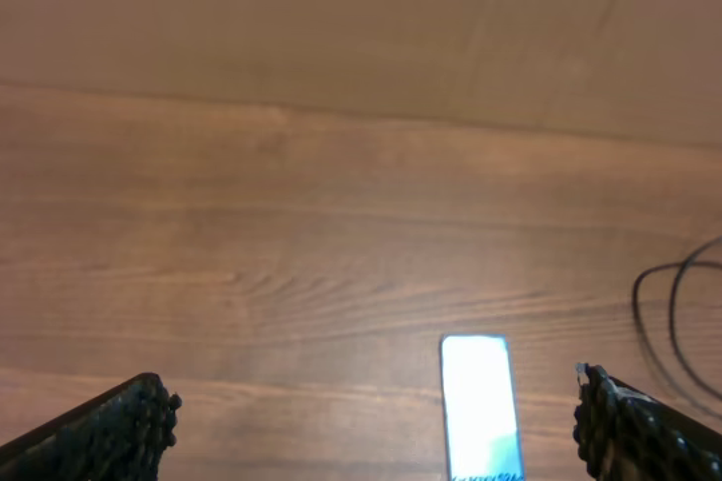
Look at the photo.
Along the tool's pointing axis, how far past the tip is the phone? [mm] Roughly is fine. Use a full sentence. Moving straight along its axis, the tool tip reaches the level of the phone after 254 millimetres.
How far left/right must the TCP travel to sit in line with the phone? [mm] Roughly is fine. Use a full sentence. The left/right displacement of the phone relative to the tool tip is 109 millimetres to the right.
